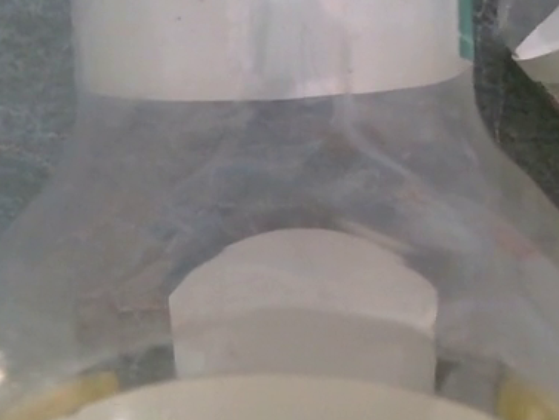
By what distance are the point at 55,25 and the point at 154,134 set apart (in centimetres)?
2.4

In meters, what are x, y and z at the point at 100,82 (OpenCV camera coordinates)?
(-0.029, -0.021, 0.094)

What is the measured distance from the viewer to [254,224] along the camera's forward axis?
0.090m

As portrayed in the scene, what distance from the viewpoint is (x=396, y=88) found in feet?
0.295

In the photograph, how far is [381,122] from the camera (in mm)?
90

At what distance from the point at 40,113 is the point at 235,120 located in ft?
0.106

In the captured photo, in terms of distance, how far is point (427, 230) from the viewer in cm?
9.2

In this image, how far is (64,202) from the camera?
0.315 ft

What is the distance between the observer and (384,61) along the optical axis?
8.9 centimetres

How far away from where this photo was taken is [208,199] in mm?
91

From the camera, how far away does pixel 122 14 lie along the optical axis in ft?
0.298

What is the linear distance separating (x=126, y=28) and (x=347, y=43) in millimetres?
35

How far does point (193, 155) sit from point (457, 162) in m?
0.042

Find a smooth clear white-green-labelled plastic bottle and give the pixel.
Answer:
(276, 251)

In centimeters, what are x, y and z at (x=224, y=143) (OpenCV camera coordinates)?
(-0.8, -1.0, 9.1)
